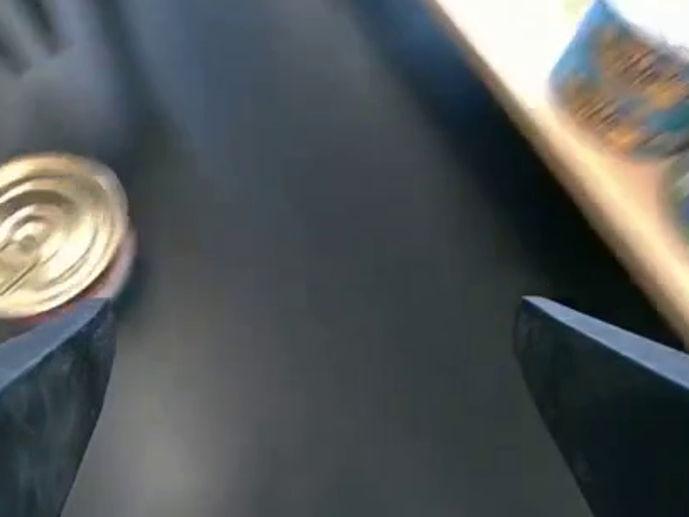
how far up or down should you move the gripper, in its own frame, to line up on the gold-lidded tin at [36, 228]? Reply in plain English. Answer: The up/down move of the end effector in its own frame that lines it up with the gold-lidded tin at [36, 228] is 3.7 centimeters down.
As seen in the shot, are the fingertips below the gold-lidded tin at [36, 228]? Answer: Yes.
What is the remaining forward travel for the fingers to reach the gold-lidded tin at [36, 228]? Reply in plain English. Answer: In the pointing direction, the distance still to close between the jaws and the gold-lidded tin at [36, 228] is 16.3 centimeters.
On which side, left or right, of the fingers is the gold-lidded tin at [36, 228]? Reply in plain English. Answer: To grasp the gold-lidded tin at [36, 228], the jaws have to slide left.
